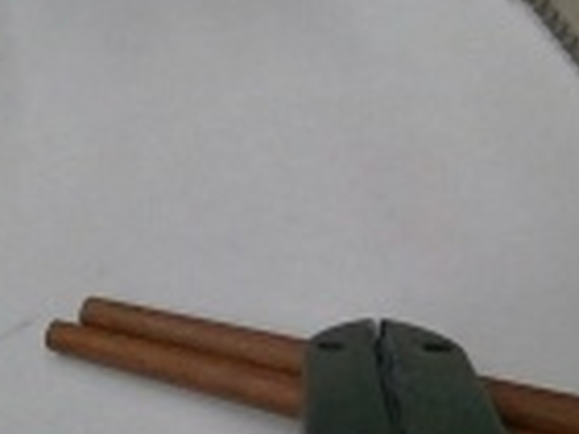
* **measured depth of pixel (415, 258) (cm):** 13
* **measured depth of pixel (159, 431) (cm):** 12
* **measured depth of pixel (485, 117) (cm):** 14
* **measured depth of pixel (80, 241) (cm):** 14
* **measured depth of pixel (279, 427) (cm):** 10
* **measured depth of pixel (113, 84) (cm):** 15
